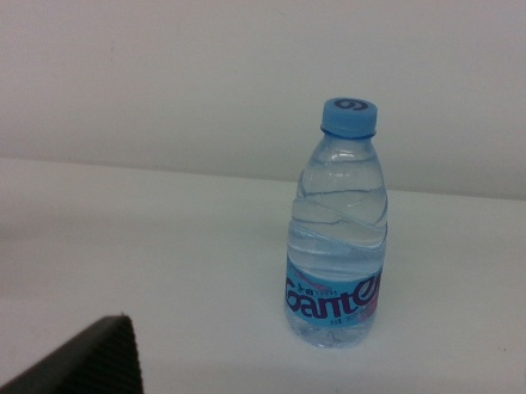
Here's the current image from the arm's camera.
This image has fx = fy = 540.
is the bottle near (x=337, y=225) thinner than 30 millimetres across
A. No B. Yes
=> A. No
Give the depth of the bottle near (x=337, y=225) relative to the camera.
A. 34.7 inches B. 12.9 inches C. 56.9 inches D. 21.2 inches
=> B. 12.9 inches
